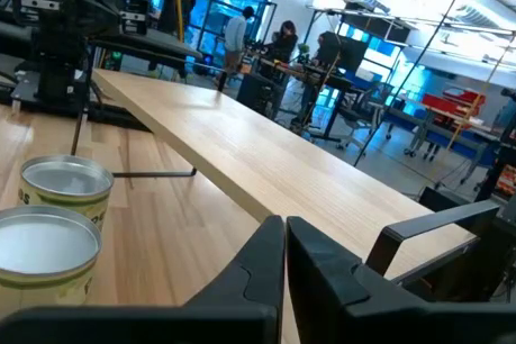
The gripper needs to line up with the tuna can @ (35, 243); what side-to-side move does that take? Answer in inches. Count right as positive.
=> -5.4
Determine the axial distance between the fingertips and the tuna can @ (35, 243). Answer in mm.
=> 84
